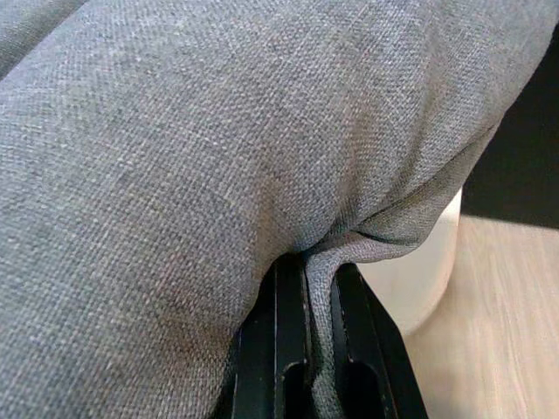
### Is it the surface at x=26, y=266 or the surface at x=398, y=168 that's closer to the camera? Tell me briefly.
The surface at x=26, y=266, by the look of it.

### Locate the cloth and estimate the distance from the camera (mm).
x=261, y=158, 61 millimetres

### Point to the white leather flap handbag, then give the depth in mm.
I can't answer that: there isn't a white leather flap handbag in the photo.

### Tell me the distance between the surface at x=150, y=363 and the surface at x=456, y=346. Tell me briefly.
I get 551 millimetres.

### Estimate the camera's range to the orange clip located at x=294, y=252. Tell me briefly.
I can't spot any orange clip.

